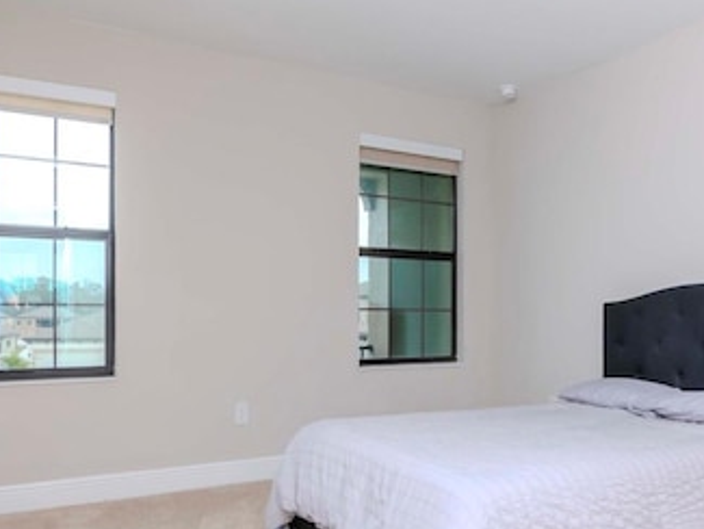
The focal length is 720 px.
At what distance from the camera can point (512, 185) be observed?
15.9ft

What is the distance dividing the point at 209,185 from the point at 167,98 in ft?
1.62

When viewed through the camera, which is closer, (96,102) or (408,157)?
(96,102)

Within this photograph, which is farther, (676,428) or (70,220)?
(70,220)

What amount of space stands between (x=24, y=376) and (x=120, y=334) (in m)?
0.47

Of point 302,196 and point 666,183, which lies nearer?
point 666,183

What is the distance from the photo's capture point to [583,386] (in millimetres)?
3379

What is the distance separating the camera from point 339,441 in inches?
100

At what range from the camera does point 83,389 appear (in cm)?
393

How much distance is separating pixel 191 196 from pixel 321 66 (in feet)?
3.59

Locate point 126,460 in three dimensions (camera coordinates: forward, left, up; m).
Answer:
(3.98, 1.16, -1.04)

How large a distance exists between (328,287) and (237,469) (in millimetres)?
1188

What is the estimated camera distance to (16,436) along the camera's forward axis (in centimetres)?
379

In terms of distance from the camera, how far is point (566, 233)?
14.1 feet

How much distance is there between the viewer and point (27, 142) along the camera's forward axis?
3963mm

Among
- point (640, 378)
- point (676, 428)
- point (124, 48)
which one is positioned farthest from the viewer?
point (124, 48)

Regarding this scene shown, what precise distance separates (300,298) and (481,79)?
5.75ft

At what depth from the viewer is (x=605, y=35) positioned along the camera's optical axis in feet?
12.1

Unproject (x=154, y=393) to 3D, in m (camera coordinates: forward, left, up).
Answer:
(4.06, 1.03, -0.70)

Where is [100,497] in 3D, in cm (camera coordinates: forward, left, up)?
(390, 127, -121)

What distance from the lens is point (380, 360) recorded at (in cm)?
469

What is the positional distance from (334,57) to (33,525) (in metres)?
2.84

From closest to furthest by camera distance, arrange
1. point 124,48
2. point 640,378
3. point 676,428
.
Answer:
point 676,428, point 640,378, point 124,48
